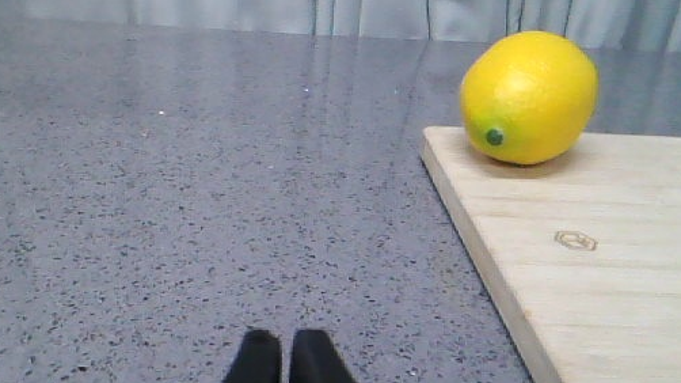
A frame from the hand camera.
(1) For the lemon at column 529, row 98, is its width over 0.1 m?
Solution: No.
